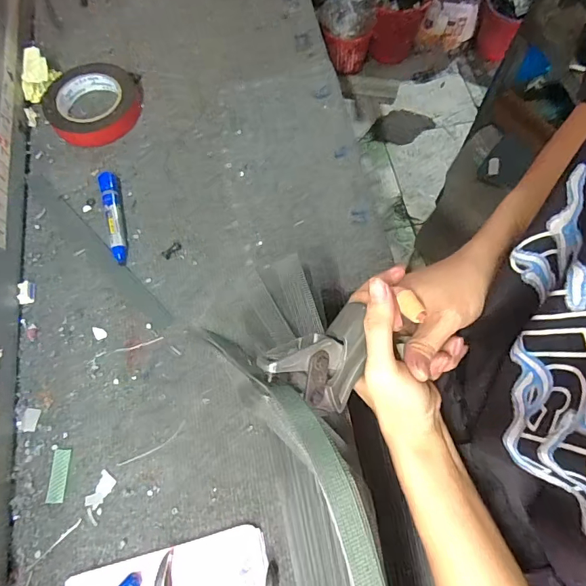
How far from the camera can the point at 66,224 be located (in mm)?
515

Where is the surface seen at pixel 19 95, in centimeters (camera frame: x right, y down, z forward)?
(-36.2, -26.1, 56.4)

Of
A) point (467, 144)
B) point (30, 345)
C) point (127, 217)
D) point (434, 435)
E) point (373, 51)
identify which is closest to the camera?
point (434, 435)

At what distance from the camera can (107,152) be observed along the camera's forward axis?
0.555m

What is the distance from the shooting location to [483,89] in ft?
6.461

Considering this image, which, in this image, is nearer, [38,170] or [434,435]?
[434,435]

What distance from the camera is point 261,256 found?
493mm

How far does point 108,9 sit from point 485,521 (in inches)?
33.05

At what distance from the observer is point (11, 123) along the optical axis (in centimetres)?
53.5

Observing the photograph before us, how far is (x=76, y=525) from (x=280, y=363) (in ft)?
0.963

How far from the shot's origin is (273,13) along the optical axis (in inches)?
25.86

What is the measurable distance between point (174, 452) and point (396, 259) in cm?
136.6

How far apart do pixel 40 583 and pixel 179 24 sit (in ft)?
2.409

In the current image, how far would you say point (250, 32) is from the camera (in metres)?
0.643

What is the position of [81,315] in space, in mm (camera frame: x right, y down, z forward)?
(-233, 25, 467)

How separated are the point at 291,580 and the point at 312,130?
1.652ft

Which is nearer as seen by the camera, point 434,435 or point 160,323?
point 434,435

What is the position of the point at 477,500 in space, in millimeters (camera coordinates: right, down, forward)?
(122, 137, 284)

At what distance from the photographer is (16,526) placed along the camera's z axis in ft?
1.258

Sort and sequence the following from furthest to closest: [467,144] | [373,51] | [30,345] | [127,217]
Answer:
[373,51] → [467,144] → [127,217] → [30,345]

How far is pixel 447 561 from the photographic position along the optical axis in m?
0.263

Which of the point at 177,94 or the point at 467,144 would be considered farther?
the point at 467,144

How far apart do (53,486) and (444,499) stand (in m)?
0.350
